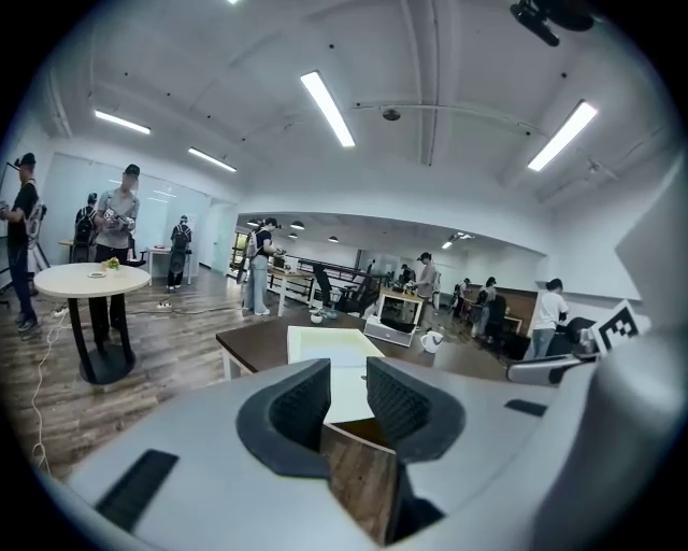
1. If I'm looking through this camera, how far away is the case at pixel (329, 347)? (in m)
0.605 m, roughly.
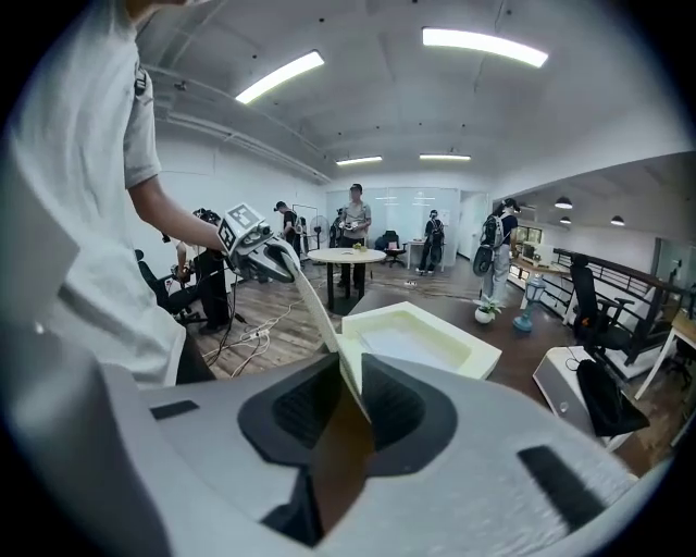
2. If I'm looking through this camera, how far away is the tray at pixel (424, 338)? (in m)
0.392 m, roughly.
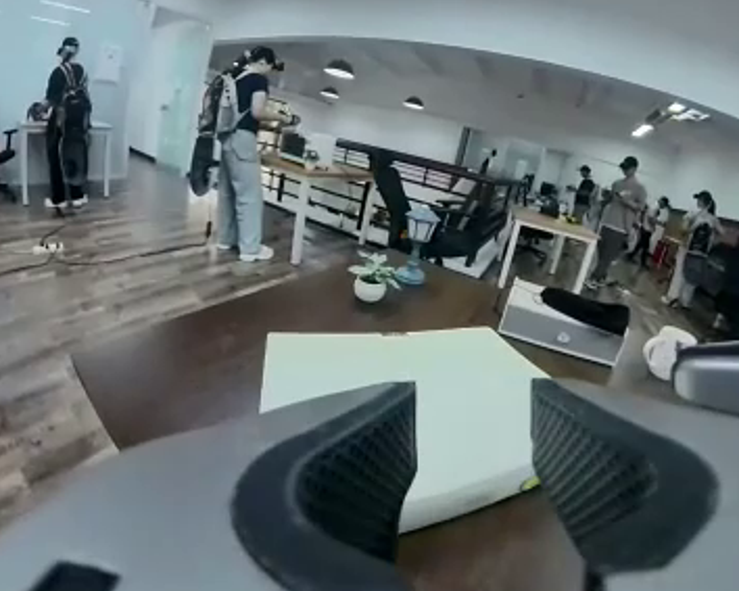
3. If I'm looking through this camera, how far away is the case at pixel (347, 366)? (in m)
0.379 m, roughly.
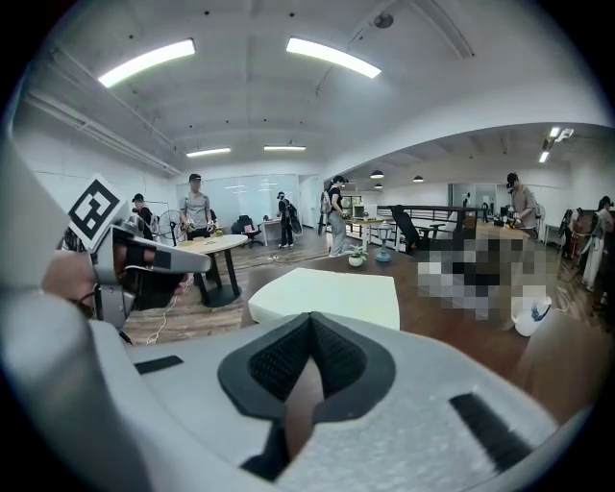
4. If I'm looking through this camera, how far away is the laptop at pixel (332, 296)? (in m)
0.337 m, roughly.
